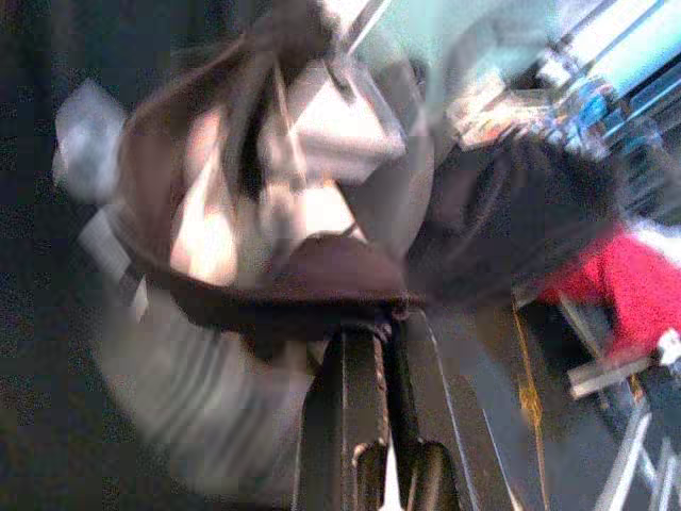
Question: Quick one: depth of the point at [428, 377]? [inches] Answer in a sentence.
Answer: The z-distance from the camera to the point at [428, 377] is 3 in.

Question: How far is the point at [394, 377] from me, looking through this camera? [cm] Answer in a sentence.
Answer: The distance from the camera to the point at [394, 377] is 8 cm.

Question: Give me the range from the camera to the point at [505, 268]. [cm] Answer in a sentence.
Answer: The distance between the lens and the point at [505, 268] is 86 cm.

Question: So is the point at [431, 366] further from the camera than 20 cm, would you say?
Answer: no

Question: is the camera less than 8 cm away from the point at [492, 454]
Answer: yes

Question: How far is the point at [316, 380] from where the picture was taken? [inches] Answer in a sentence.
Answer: The camera sees the point at [316, 380] at a depth of 3 in.

